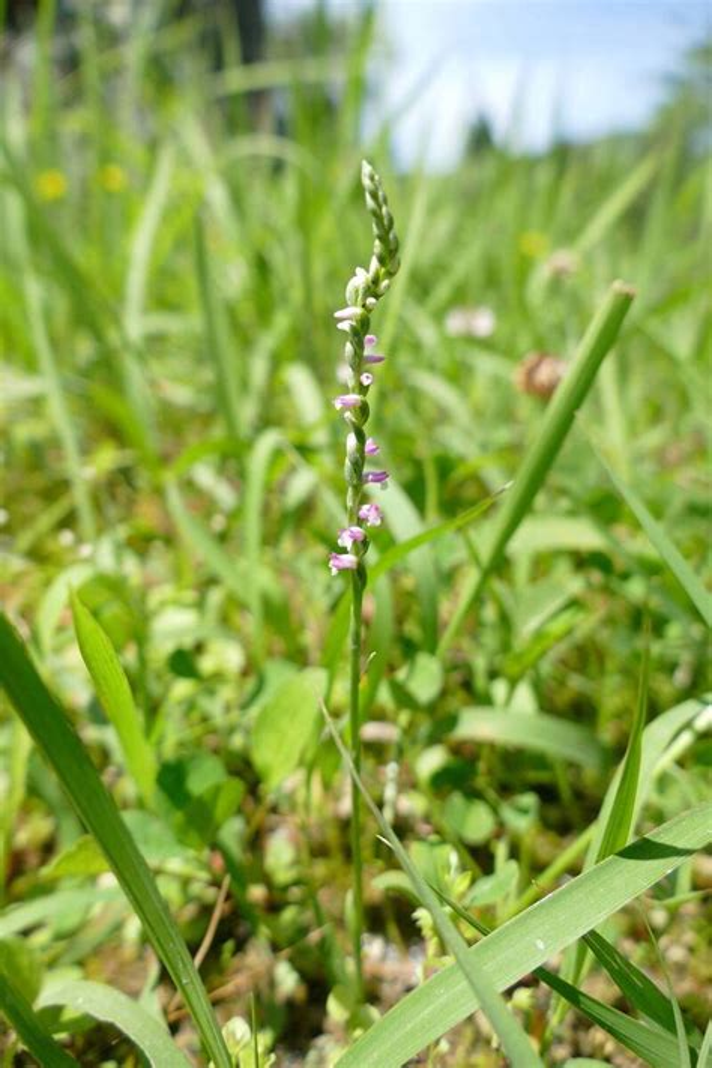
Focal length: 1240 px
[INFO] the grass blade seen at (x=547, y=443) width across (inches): 0.2
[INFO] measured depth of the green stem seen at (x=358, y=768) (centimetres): 24.6
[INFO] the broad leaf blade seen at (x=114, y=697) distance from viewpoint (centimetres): 24.1
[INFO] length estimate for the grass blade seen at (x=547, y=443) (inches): 3.3
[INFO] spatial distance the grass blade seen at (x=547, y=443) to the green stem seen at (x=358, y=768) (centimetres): 7.7
